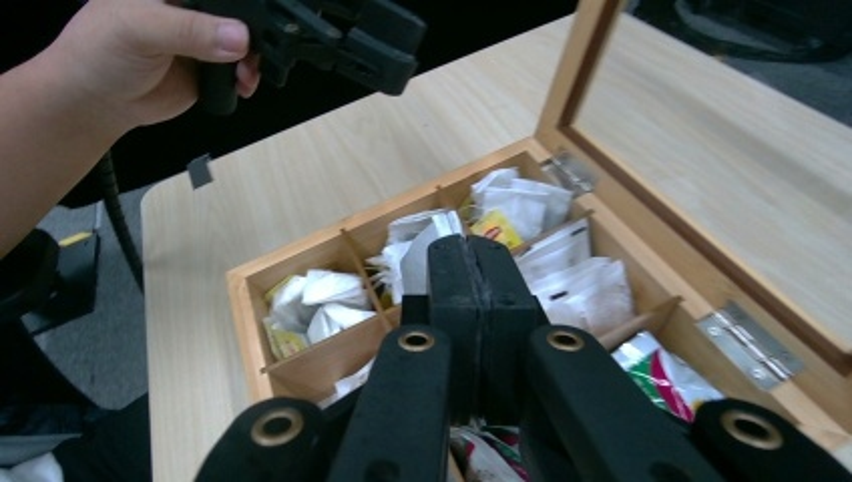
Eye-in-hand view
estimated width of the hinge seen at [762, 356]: 1.9 cm
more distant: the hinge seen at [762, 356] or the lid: The lid
